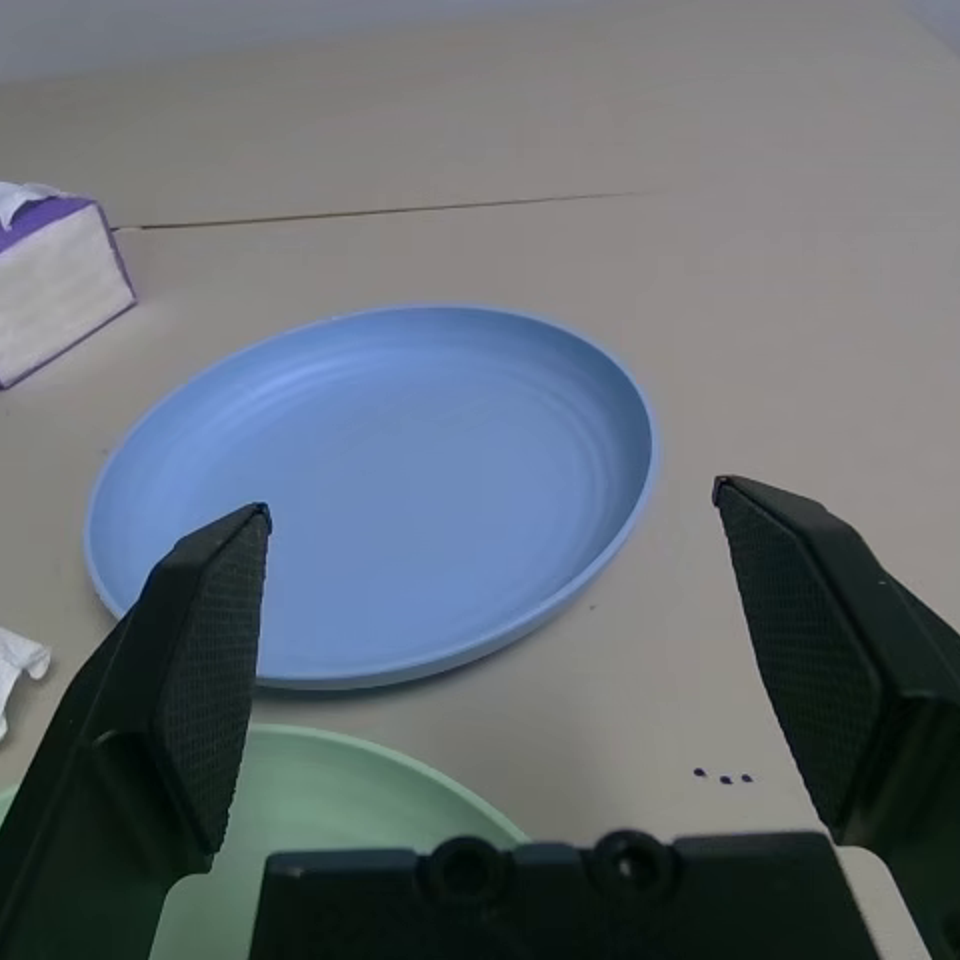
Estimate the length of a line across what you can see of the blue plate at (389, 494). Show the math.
True size ≈ 19.0 cm
Edge pixels: (91, 569), (655, 428)
Apparent size = √((655 - 91)² + (569 - 428)²) = 581 px
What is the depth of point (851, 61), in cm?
66.6
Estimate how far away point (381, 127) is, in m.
0.669
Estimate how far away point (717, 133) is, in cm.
55.7
